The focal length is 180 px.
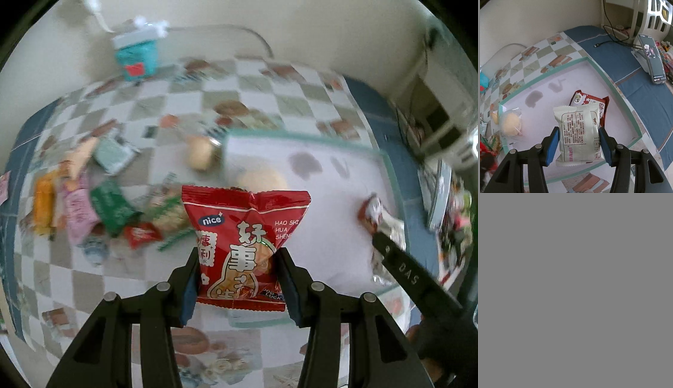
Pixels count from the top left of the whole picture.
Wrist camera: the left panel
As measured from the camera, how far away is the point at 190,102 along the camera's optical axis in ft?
0.896

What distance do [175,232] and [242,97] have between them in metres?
0.251

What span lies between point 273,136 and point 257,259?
0.626ft

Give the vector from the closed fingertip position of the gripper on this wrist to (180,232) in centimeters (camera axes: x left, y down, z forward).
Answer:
(6.3, -0.5, 6.5)

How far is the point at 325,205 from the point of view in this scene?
0.766 ft

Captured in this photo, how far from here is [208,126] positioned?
0.848ft

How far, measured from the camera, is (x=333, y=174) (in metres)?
0.251

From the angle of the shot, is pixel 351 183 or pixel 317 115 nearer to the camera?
pixel 351 183

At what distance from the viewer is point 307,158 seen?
25.3cm

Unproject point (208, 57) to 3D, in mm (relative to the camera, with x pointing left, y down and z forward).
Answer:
(71, -345, 322)

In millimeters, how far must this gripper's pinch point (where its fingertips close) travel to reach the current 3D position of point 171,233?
97

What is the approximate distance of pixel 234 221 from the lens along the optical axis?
0.302ft

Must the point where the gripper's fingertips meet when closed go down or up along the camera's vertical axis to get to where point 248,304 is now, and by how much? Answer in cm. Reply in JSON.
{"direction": "down", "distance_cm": 2.5}

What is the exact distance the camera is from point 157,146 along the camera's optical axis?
24.1 centimetres

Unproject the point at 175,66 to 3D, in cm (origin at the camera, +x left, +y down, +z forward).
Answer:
(14.3, -31.4, 31.0)

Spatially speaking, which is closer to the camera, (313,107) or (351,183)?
(351,183)

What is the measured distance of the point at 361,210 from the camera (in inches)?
8.95

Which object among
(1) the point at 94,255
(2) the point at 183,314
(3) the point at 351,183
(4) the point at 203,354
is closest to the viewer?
(2) the point at 183,314

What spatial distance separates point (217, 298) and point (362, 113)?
1.506 ft

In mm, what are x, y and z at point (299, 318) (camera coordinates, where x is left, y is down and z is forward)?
(-26, 48, 64)

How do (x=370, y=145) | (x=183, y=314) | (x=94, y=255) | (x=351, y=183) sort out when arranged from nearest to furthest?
1. (x=183, y=314)
2. (x=94, y=255)
3. (x=351, y=183)
4. (x=370, y=145)

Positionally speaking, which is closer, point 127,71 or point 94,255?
point 94,255

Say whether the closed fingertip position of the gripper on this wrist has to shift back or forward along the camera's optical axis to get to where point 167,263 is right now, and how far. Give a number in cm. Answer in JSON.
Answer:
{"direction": "forward", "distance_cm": 6.5}

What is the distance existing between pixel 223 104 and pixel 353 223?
0.919 feet

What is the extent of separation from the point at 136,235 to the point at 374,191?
14.21 inches

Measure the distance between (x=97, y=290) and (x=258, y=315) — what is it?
0.699 feet

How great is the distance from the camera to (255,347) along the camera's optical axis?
17.1 centimetres
